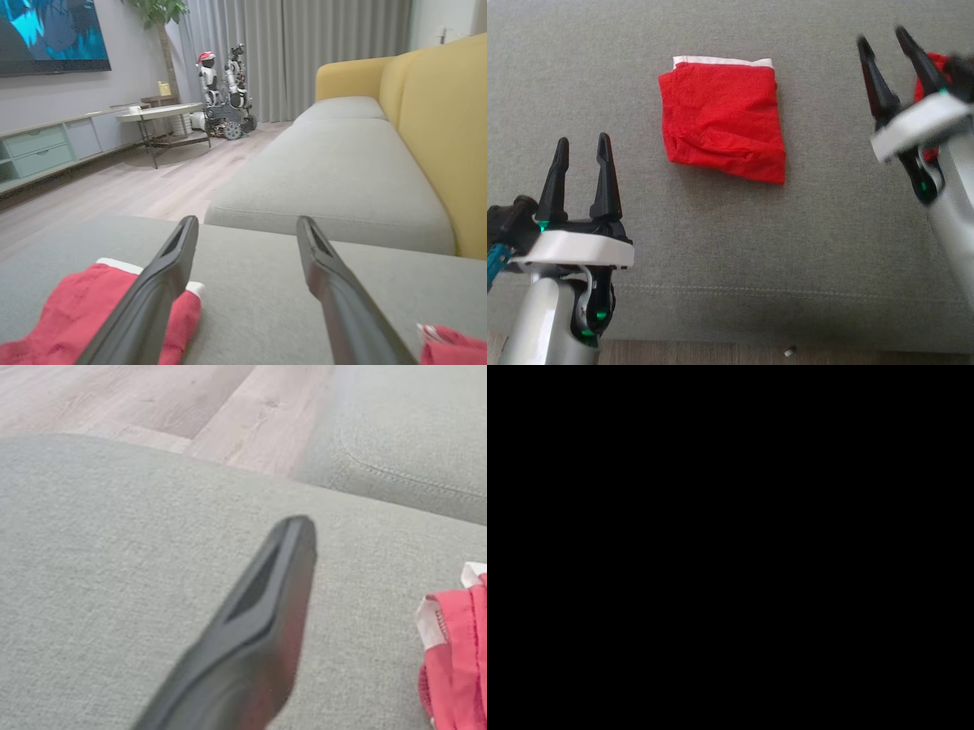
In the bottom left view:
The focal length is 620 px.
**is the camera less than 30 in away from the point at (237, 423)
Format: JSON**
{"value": false}

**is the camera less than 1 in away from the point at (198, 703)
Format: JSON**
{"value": false}

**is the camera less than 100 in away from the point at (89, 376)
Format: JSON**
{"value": true}

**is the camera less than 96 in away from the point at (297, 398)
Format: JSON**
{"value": true}

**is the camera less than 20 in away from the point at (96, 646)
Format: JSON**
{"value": true}

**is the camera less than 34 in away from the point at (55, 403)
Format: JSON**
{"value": false}

